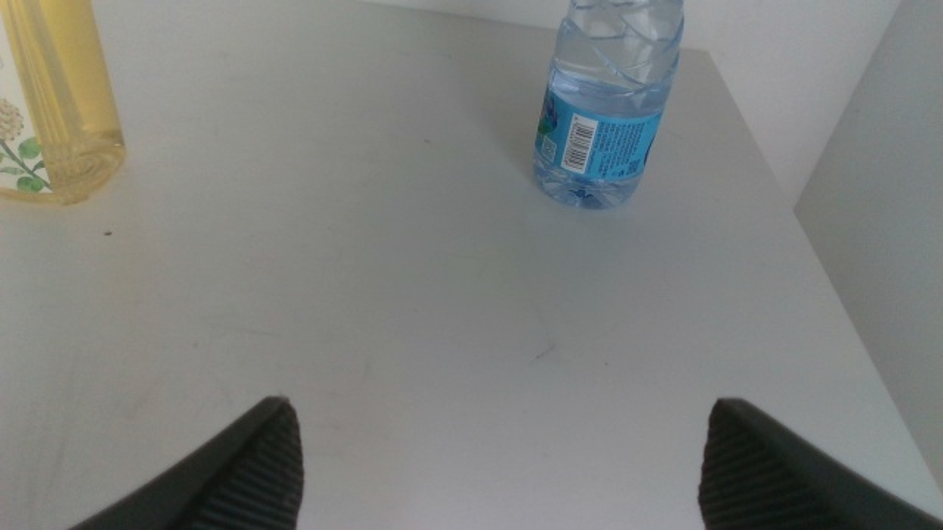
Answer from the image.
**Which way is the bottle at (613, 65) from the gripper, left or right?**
right

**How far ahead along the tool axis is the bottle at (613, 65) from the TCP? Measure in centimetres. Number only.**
25.0

